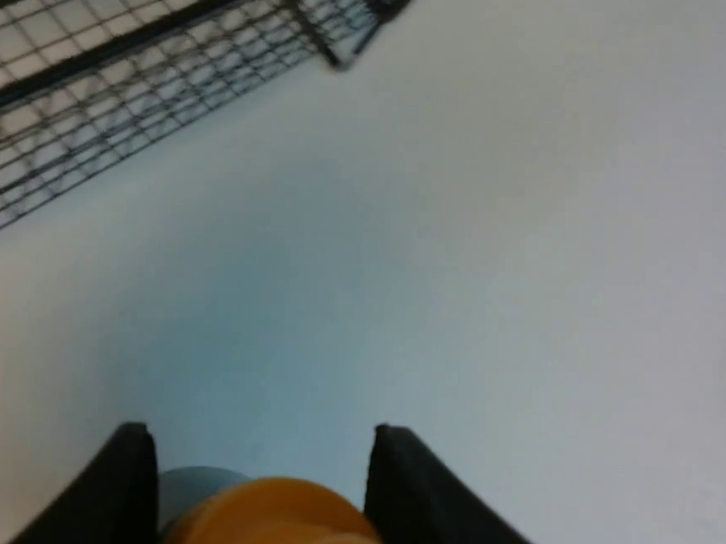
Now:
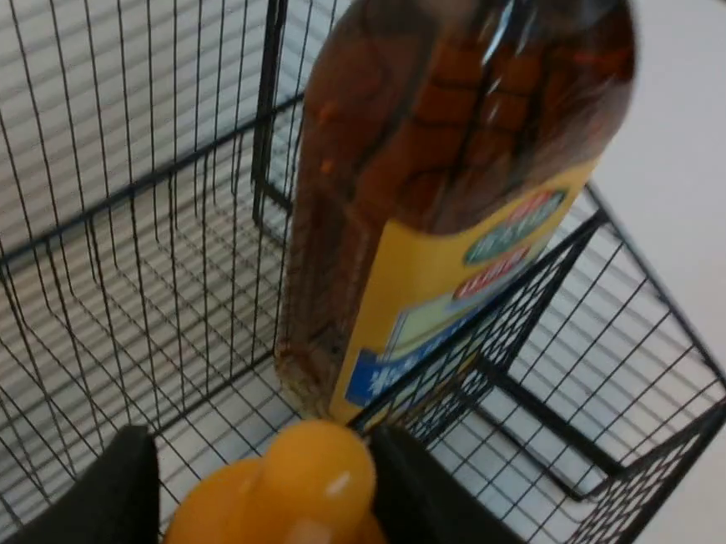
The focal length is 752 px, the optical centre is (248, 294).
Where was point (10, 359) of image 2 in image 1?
out of view
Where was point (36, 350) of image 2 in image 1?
out of view
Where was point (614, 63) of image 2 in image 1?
out of view
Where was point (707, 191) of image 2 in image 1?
out of view
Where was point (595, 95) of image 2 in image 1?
out of view
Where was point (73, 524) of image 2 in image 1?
on the gripper
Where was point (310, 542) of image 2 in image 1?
moved
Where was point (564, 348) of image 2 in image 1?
out of view
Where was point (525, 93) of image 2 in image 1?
out of view
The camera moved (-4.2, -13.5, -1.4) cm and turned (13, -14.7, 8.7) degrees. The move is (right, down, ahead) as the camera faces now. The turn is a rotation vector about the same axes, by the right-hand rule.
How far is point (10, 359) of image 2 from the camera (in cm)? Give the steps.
Same point in image 1: out of view, so can't triangulate
Estimated depth ≈ 38.4 cm
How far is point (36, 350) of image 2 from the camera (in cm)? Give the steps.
Same point in image 1: out of view, so can't triangulate
Estimated depth ≈ 39.0 cm
